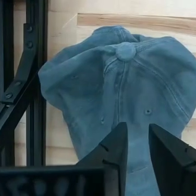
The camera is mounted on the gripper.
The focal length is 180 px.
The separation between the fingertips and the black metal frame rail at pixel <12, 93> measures 198 millimetres.
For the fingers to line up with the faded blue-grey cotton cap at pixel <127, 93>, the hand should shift 6 millimetres to the left.
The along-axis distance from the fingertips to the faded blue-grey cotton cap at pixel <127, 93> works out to 85 millimetres.
